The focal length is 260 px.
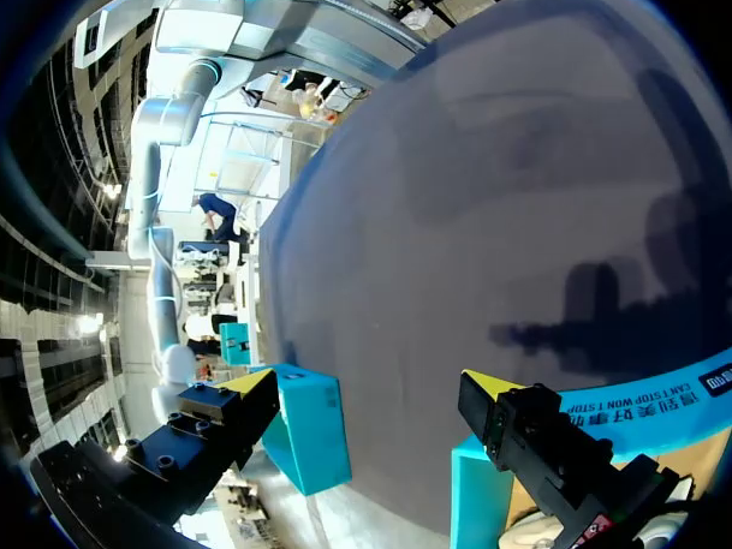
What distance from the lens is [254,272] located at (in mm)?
1641

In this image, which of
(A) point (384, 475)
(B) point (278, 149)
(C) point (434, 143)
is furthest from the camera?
(B) point (278, 149)

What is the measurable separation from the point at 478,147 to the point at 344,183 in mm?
345

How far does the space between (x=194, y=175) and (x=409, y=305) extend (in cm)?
212.3

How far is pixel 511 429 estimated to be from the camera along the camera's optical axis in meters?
0.06

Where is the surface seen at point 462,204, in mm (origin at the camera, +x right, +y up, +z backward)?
(133, 98, -327)

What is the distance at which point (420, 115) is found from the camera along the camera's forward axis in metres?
0.39

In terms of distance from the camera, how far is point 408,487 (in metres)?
0.36

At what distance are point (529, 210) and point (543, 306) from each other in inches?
4.47

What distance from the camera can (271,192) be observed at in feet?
10.81

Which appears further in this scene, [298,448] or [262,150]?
[262,150]

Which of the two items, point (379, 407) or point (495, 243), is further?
point (379, 407)

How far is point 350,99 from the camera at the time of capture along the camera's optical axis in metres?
1.97

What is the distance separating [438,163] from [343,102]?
7.297ft

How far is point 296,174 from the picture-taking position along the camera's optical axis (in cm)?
294.7

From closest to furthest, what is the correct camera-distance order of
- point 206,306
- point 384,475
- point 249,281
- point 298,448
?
1. point 384,475
2. point 298,448
3. point 249,281
4. point 206,306

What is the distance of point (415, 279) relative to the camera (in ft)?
1.29

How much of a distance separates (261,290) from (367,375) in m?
0.81

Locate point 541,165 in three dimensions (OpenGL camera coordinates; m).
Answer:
(0.210, 0.133, -0.232)

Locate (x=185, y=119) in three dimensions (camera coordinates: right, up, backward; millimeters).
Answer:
(-418, 361, -394)

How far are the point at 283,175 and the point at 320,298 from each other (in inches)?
116.32

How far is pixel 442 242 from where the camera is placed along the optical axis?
353mm

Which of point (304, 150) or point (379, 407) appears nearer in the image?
point (379, 407)
